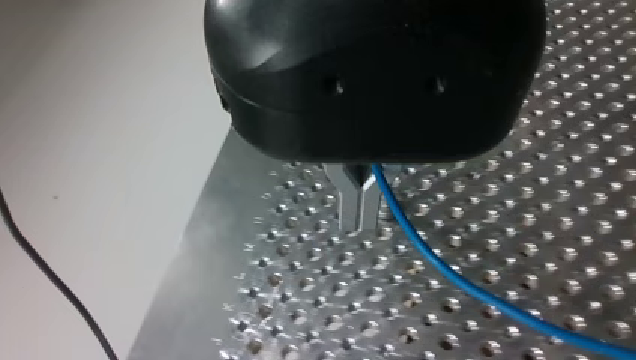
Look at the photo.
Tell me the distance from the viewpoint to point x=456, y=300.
Roughly 0.246m.
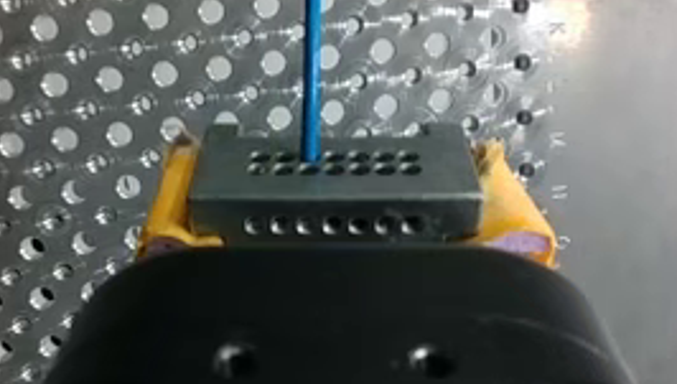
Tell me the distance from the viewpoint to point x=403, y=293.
Roughly 0.082m.
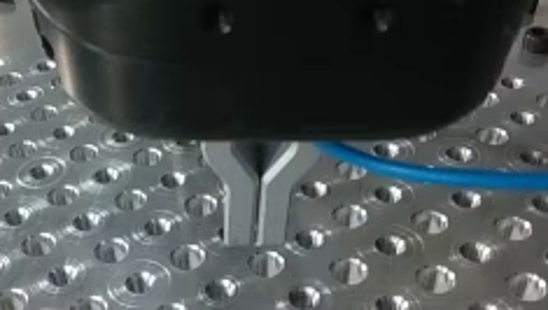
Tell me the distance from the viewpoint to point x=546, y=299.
Roughly 0.167m.
